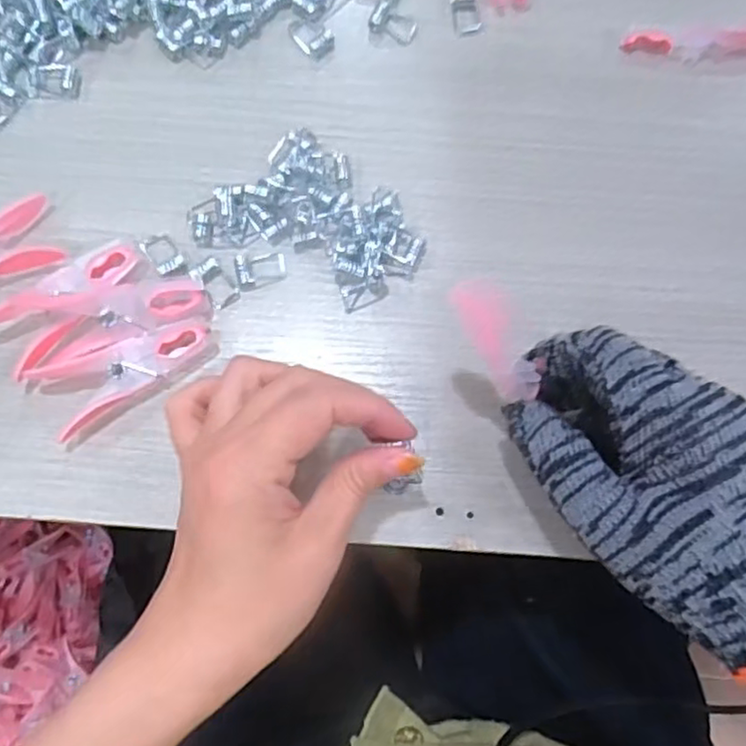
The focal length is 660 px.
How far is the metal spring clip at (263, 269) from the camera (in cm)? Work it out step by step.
Edge pixels: (234, 272), (287, 272)
True size: about 2.5 cm
Size in the image = 287 - 234 = 53 px
Distance = focal length * true size / size in the image = 660 * 2.5 / 53 = 31.1 cm
